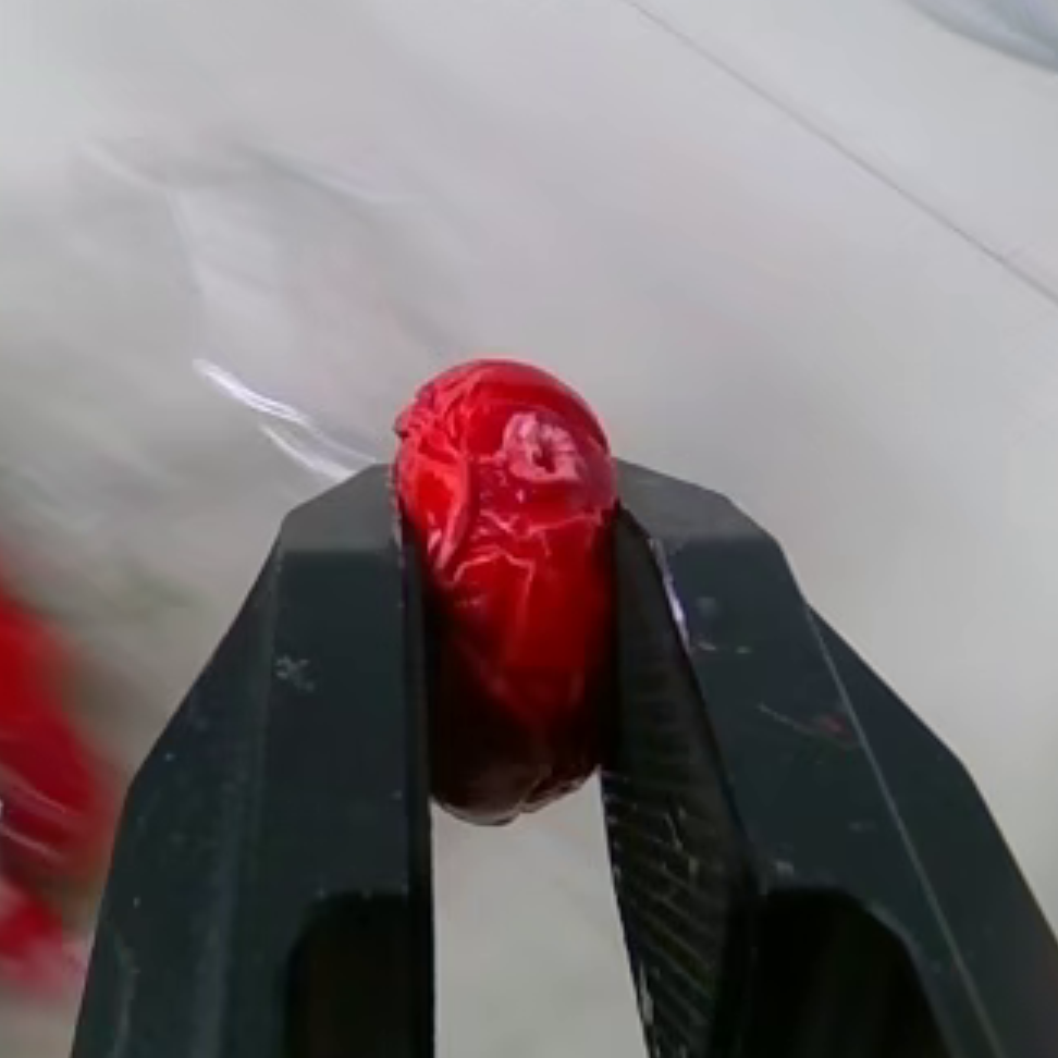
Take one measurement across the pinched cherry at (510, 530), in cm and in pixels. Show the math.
True size ≈ 2.9 cm
Edge pixels: (489, 362), (546, 802)
Size in pixels = √((546 - 489)² + (802 - 362)²) = 444 px
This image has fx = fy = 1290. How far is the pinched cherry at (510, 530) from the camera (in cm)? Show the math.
Depth = focal length × true size / size in pixels = 1290 × 2.9 / 444 = 8.4 cm
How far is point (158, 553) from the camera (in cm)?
28.8
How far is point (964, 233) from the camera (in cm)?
33.5
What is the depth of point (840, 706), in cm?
6.5
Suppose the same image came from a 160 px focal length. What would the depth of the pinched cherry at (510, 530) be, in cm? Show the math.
Depth = focal length × true size / size in pixels = 160 × 2.9 / 444 = 1.0 cm
